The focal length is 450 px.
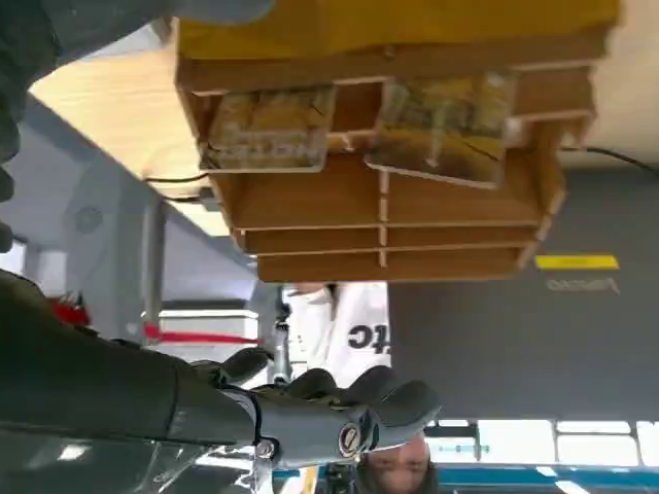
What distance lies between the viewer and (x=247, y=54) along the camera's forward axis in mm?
211

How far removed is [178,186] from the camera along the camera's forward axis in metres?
0.517

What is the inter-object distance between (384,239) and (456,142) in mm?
116

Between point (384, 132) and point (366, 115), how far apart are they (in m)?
0.050

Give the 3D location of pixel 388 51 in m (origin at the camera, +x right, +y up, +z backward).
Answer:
(0.027, 0.088, -0.202)

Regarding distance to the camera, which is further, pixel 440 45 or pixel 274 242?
pixel 274 242

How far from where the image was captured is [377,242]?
304 millimetres

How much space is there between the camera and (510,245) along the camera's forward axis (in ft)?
0.958

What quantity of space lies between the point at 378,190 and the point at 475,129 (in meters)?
0.107

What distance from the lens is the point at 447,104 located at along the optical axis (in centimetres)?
19.4

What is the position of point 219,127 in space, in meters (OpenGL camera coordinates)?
(-0.050, 0.055, -0.201)

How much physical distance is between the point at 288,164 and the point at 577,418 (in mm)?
339

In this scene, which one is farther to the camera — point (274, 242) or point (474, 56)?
point (274, 242)

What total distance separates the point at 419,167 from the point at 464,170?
1.8cm

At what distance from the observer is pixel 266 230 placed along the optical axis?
1.033 ft

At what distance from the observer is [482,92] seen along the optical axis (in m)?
0.195

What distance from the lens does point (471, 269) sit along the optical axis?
12.40 inches

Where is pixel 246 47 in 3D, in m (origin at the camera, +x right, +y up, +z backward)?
(-0.040, 0.095, -0.211)

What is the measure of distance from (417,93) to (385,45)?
0.092 ft

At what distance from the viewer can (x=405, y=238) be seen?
30.2 cm
